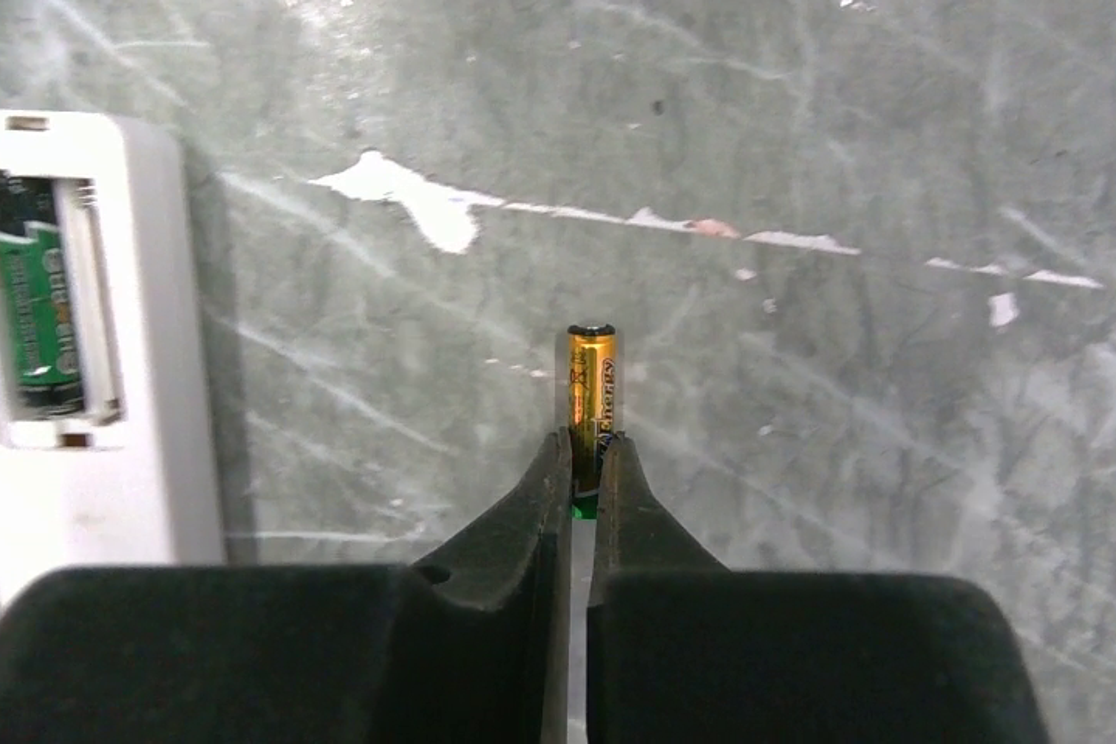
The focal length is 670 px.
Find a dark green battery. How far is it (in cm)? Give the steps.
Location: (24, 213)
Edges: (15, 177), (58, 416)
Size in pixels = √((58 - 15)² + (416 - 177)²) = 243 px
Actual size ≈ 4.4 cm
Distance from the camera = focal length · actual size / size in pixels = 670 · 4.4 / 243 = 12.1 cm
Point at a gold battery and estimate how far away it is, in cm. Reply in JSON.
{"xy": [594, 422], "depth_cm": 14.4}
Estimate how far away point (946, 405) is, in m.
0.157
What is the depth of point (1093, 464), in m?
0.163
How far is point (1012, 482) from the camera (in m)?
0.162
